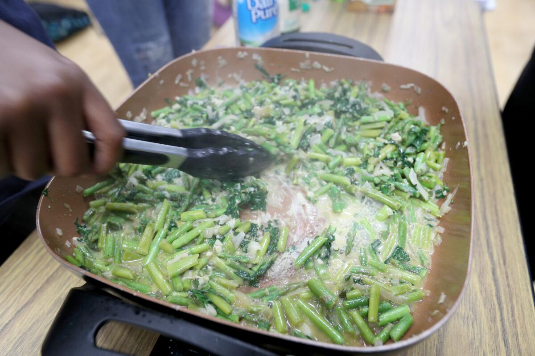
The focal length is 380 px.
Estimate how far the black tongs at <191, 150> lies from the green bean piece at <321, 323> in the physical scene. 16.8cm
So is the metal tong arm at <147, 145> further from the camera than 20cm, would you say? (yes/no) yes
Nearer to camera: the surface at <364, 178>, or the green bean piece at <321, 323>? the green bean piece at <321, 323>
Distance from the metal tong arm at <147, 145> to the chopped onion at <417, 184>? 24.0cm
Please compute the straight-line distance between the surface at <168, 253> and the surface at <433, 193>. 24.5cm
